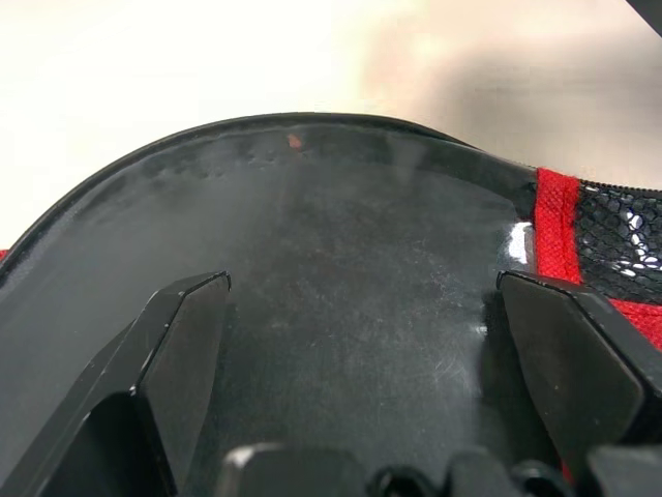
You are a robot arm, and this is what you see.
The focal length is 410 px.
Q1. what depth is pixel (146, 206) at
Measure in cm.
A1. 14.0 centimeters

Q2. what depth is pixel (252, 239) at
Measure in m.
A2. 0.128 meters

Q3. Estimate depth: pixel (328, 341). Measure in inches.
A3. 4.1 inches

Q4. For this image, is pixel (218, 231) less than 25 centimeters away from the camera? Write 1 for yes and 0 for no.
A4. 1

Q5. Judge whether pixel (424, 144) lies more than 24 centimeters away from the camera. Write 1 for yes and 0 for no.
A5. 0

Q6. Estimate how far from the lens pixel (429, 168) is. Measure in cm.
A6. 13.5 centimeters

